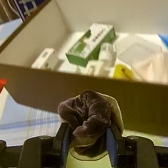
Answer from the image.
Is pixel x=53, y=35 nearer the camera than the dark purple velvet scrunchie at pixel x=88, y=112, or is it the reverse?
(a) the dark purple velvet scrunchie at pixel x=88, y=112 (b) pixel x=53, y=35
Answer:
(a) the dark purple velvet scrunchie at pixel x=88, y=112
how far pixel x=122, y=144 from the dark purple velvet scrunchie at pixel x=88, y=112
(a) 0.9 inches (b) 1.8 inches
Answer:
(b) 1.8 inches
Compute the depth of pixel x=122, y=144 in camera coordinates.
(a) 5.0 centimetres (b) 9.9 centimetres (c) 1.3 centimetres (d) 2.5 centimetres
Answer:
(b) 9.9 centimetres
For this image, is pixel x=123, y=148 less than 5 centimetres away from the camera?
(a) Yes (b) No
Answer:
(b) No
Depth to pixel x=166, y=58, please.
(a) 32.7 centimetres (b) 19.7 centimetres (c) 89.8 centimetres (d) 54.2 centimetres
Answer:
(a) 32.7 centimetres
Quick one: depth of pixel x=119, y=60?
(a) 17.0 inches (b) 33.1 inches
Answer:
(a) 17.0 inches
